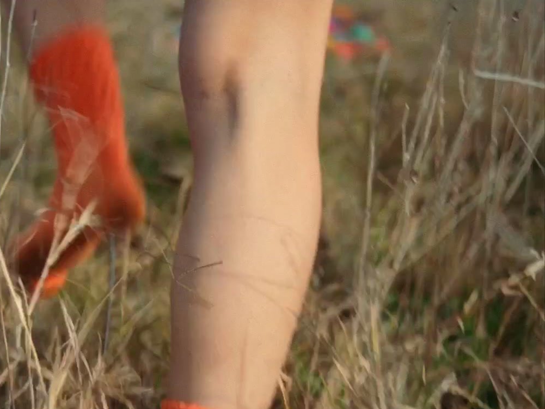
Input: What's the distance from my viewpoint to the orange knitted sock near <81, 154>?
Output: 1.19 m
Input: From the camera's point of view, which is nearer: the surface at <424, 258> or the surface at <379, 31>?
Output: The surface at <424, 258>
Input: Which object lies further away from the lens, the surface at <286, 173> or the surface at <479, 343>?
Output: The surface at <479, 343>
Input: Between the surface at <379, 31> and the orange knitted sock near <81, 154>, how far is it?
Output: 0.63 m
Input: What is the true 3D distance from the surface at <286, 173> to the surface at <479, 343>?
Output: 0.31 m
